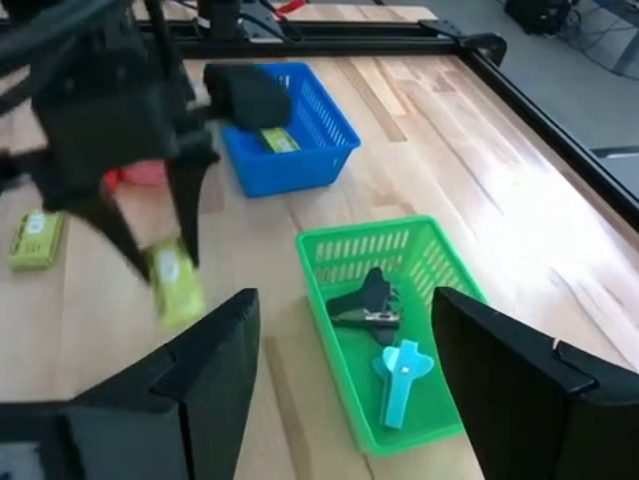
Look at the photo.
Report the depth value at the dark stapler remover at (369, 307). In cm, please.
29.6 centimetres.

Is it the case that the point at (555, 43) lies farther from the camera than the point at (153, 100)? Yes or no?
Yes.

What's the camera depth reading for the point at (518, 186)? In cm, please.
47.7 centimetres.

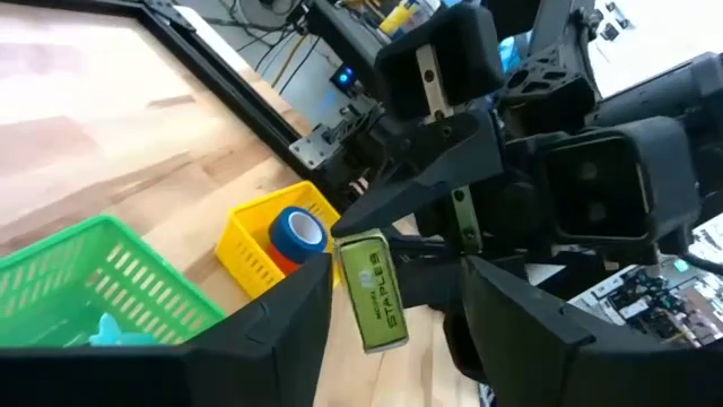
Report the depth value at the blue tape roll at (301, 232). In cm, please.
39.9 centimetres.

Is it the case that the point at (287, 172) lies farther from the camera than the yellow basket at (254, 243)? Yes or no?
Yes.

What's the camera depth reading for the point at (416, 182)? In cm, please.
17.3 centimetres.

